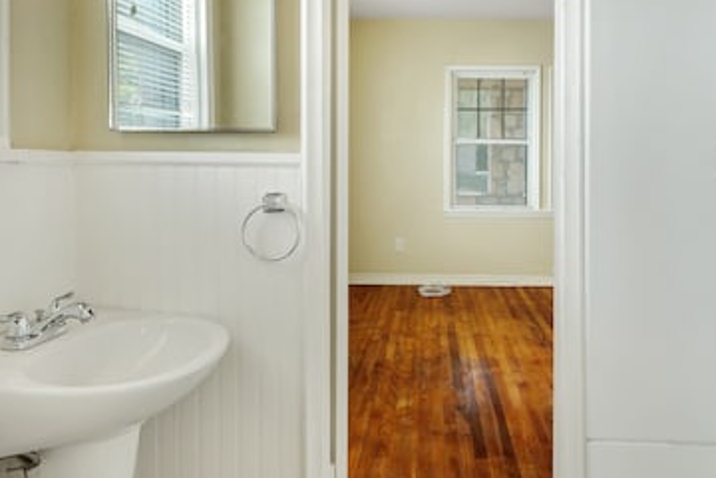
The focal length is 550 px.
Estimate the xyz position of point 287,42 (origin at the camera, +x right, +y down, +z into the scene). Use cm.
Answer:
(-18, -52, 142)

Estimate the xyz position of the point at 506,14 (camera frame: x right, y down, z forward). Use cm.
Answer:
(137, -206, 474)

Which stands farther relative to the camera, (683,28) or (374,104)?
(374,104)

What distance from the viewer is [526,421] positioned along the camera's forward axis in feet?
8.34

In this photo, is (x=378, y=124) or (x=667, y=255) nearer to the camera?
(x=667, y=255)

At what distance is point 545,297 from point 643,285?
374 cm

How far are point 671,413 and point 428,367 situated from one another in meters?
2.03

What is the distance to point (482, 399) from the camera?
9.15 feet

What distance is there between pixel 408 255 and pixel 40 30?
4.23 metres

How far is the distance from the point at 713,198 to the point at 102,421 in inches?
52.3

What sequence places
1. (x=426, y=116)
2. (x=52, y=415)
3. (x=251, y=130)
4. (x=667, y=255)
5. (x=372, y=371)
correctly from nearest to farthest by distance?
1. (x=52, y=415)
2. (x=667, y=255)
3. (x=251, y=130)
4. (x=372, y=371)
5. (x=426, y=116)

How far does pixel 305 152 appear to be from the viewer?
1417 mm

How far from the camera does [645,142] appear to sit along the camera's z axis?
1.20 m

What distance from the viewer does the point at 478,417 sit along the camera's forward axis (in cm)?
260

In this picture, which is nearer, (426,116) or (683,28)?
(683,28)

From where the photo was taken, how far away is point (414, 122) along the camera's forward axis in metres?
5.17

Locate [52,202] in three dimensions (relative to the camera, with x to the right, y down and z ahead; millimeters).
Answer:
(-746, -101, 1441)

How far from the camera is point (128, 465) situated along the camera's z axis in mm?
1263

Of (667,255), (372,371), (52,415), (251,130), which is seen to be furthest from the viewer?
(372,371)

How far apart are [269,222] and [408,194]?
390 cm

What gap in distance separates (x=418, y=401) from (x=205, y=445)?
144 cm

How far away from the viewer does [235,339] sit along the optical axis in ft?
4.98

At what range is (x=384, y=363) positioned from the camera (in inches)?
131
